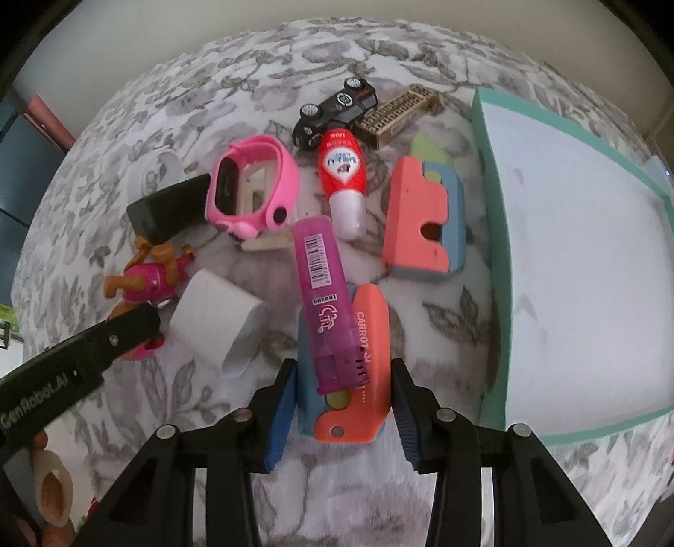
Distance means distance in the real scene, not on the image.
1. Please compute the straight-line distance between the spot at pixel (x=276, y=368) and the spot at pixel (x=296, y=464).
A string stretched from the spot at pixel (x=276, y=368) to the spot at pixel (x=296, y=464) would measure 54 mm.
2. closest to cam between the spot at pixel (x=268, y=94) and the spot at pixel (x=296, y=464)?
Of the spot at pixel (x=268, y=94) and the spot at pixel (x=296, y=464), the camera is closer to the spot at pixel (x=296, y=464).
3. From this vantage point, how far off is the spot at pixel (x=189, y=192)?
The z-distance from the camera to the spot at pixel (x=189, y=192) is 134 mm.
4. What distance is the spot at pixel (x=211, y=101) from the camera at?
The distance between the lens and the spot at pixel (x=211, y=101) is 226 mm.
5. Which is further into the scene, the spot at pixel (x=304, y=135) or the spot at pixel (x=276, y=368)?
Ranking the spot at pixel (x=304, y=135) and the spot at pixel (x=276, y=368) by depth, the farther comes out as the spot at pixel (x=304, y=135).
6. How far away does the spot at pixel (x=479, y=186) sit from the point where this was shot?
The scene depth at the spot at pixel (x=479, y=186) is 147 mm.
